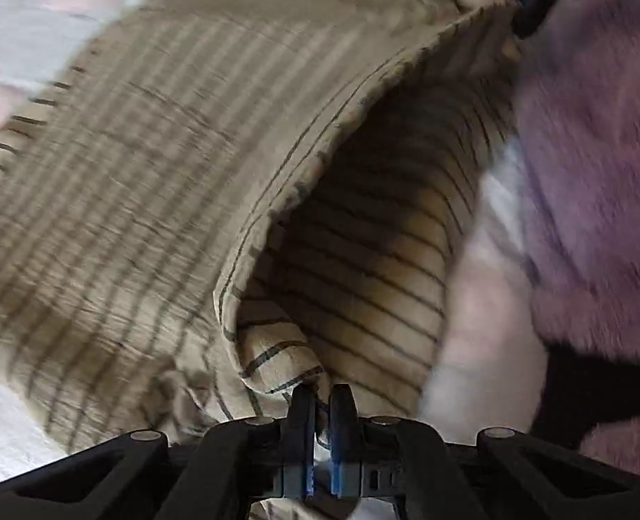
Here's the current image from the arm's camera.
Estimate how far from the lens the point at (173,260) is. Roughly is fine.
23 cm
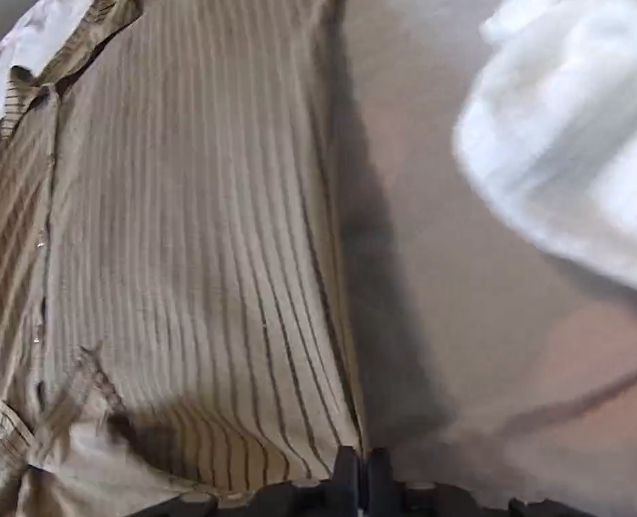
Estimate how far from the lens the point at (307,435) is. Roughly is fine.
21 cm
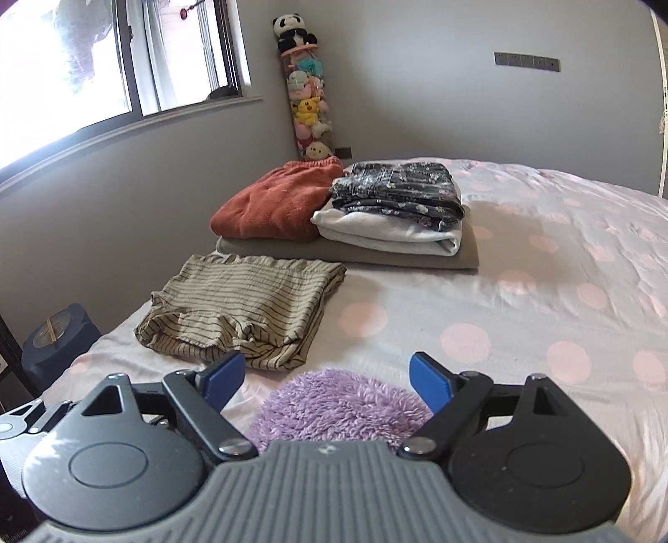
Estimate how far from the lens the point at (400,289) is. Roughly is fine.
50 cm
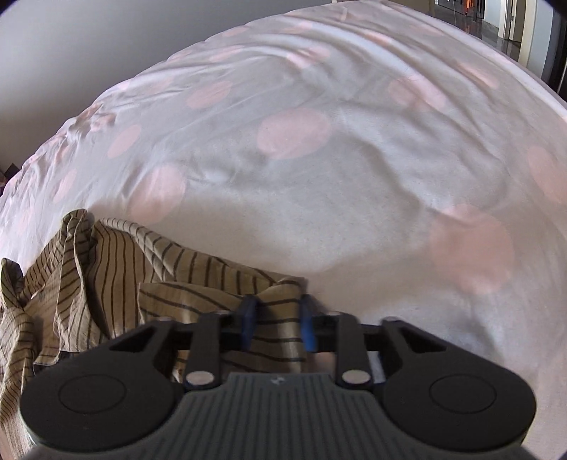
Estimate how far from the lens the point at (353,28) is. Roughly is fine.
36 cm
